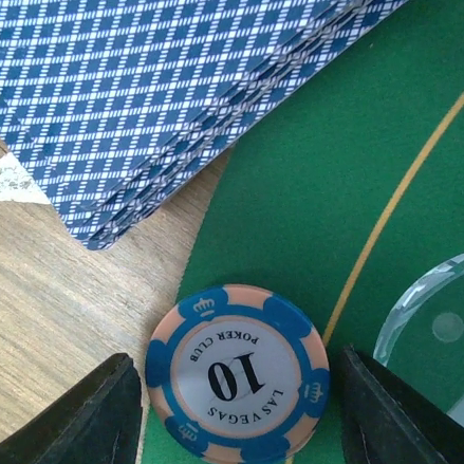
To grasp the blue token, what opening width is needed? A rough figure will do.
approximately 4 centimeters
